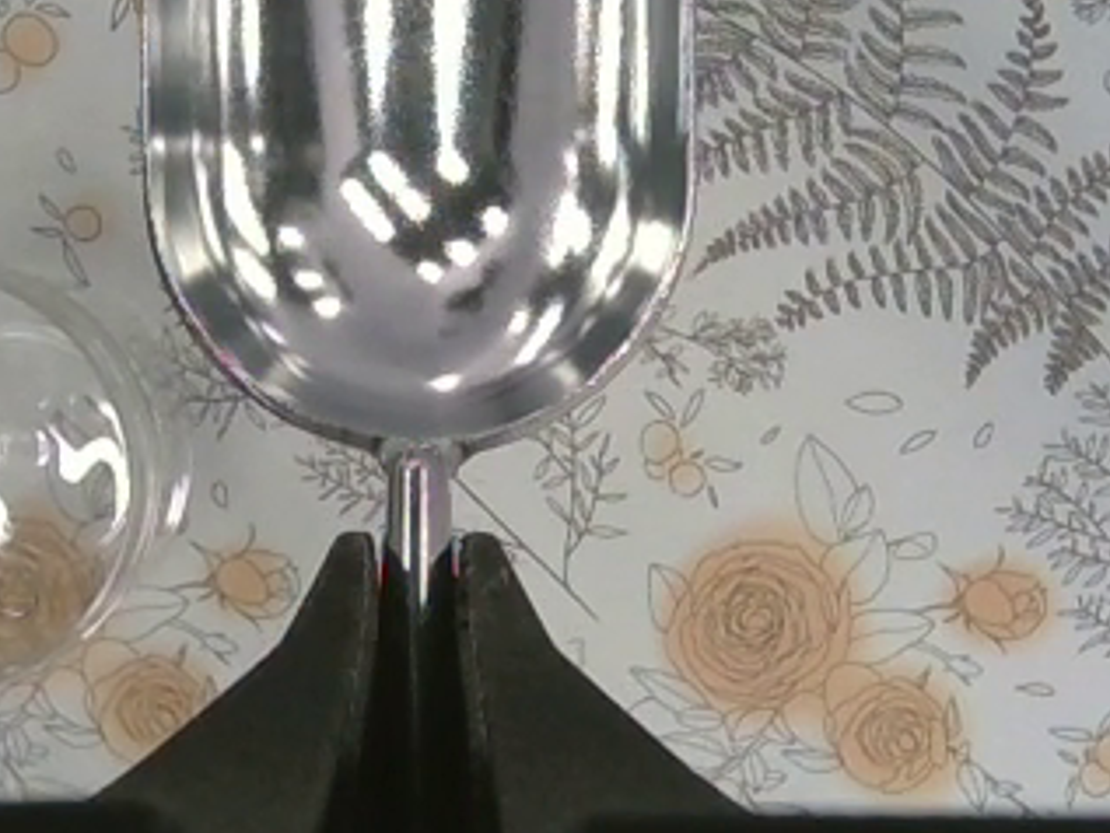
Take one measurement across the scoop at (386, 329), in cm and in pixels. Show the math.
Physical size ≈ 4.2 cm
Endpoints: (190, 329), (642, 329)
Size in the image = 642 − 190 = 452 px
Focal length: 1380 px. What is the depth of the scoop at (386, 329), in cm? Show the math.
Distance from the camera = focal length × physical size ÷ size in the image = 1380 × 4.2 ÷ 452 = 12.8 cm
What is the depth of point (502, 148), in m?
0.122
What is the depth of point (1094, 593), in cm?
31.5
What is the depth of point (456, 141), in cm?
12.2
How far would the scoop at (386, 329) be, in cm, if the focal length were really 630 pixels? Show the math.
Distance from the camera = focal length × physical size ÷ size in the image = 630 × 4.2 ÷ 452 = 5.9 cm
